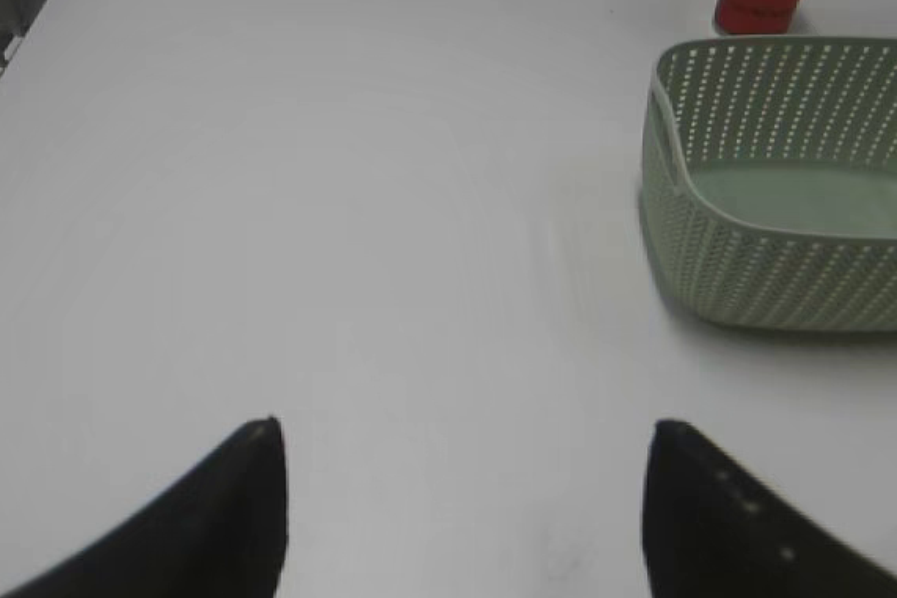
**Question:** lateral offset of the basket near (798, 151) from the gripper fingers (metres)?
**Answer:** right: 0.209 metres

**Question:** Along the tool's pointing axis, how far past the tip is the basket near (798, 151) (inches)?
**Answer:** around 14.8 inches

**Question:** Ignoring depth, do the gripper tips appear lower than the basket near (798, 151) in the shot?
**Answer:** yes

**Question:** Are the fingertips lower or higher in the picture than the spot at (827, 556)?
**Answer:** higher

